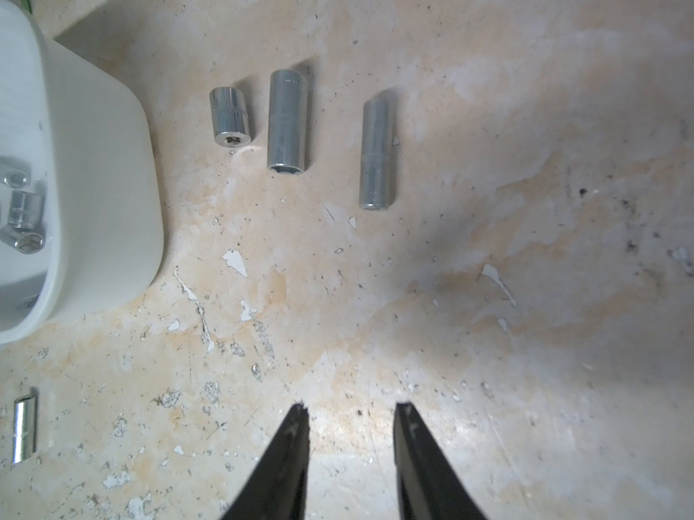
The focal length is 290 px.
> If the arm on the image's right takes whichever of the two is further right, which does it take, the stubby chrome socket at <230, 116> or the short socket at <24, 203>?
the stubby chrome socket
> If the image is revealed gradually from the bottom up, which of the stubby chrome socket at <230, 116> or the short socket at <24, 203> appears last?
the stubby chrome socket
> Assuming x increases rightward, does the short socket at <24, 203> have a smaller x-coordinate than the image's centre pixel?
yes
> Picture a shutter sliding down over the image from the top. Which gets covered first: the stubby chrome socket at <230, 116> or the short socket at <24, 203>?
the stubby chrome socket
